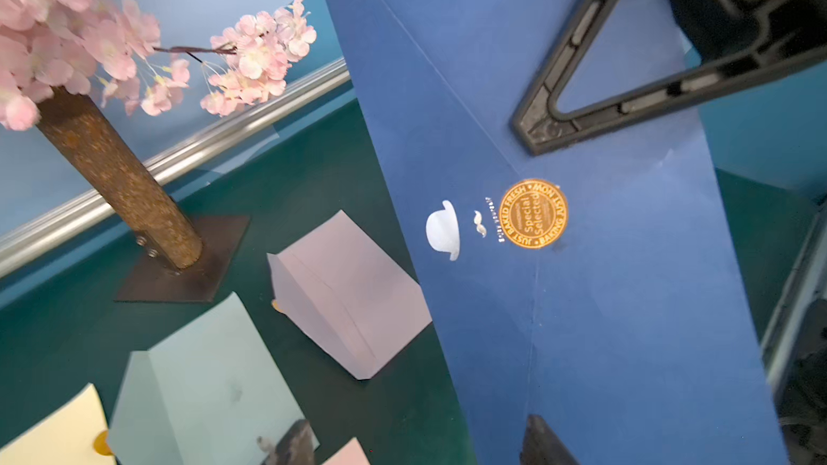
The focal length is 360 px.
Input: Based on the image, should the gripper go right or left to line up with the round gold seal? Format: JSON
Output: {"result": "right"}
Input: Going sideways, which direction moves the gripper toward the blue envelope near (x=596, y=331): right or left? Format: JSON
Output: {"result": "right"}
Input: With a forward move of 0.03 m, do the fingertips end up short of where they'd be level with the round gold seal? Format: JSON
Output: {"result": true}
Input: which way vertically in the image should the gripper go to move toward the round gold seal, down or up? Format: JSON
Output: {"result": "up"}
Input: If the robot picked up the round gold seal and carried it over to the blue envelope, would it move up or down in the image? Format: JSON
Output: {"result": "down"}
